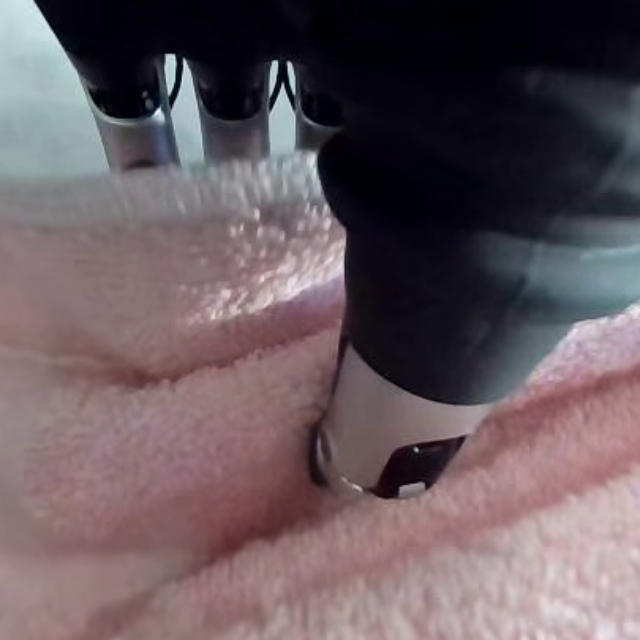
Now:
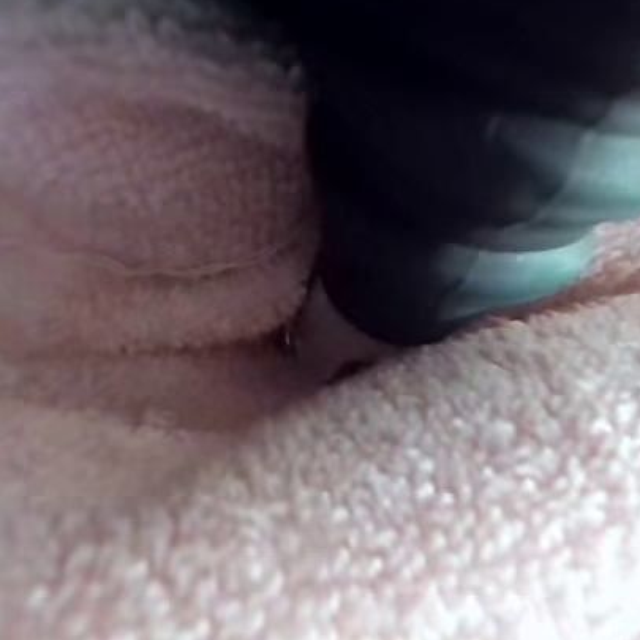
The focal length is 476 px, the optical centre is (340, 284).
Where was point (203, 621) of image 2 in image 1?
out of view
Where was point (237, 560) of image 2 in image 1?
out of view
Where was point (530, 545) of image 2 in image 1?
out of view
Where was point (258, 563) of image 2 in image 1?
out of view
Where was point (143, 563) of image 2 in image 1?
out of view
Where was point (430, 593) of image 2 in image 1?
out of view
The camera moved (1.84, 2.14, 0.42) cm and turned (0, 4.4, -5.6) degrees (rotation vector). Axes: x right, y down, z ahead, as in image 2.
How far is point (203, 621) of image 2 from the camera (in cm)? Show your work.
Same point in image 1: out of view, so can't triangulate
Depth ≈ 7.2 cm
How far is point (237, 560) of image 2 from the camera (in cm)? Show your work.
Same point in image 1: out of view, so can't triangulate
Depth ≈ 7.0 cm
